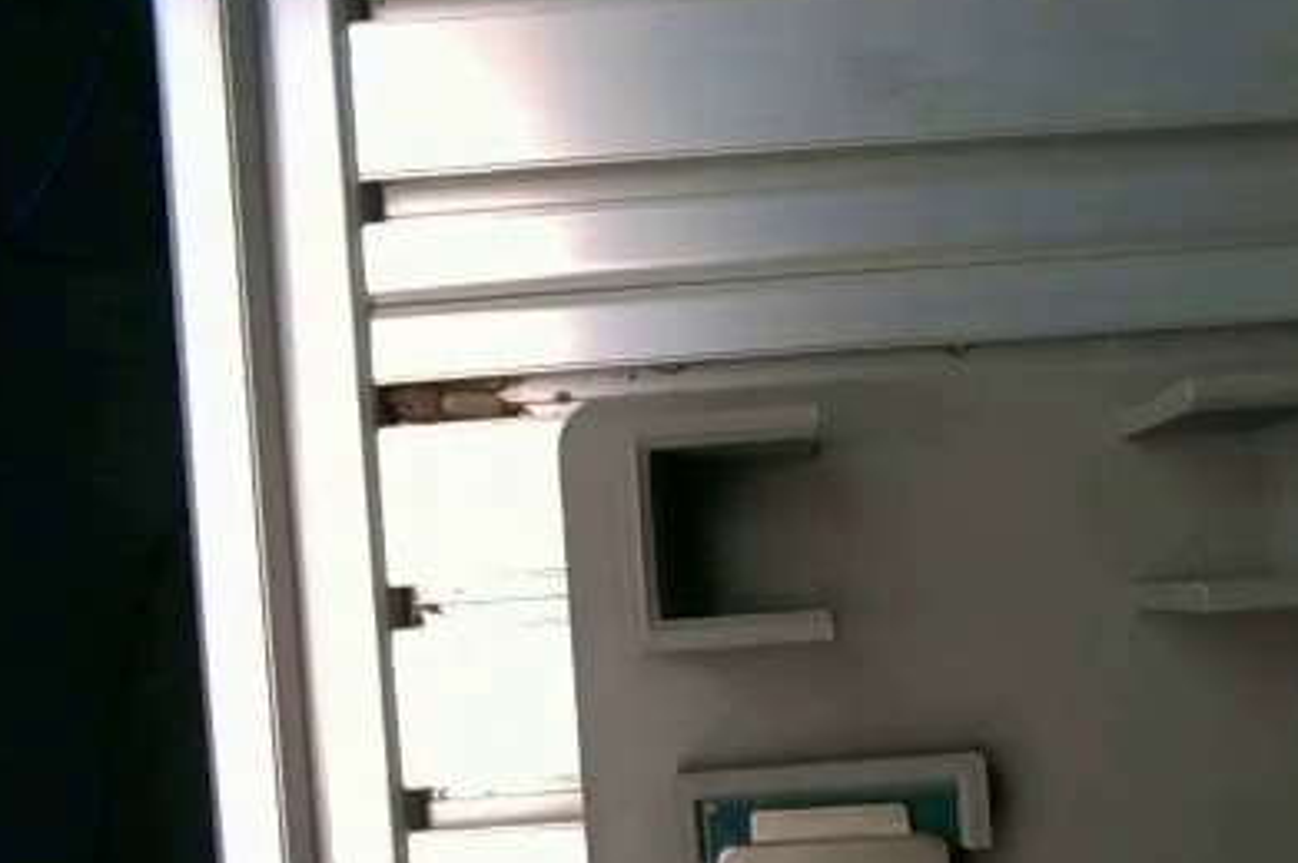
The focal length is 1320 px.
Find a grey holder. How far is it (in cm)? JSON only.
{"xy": [1283, 453], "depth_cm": 24.3}
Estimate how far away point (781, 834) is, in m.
0.239
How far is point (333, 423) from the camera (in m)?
0.258
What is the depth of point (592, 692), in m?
0.254
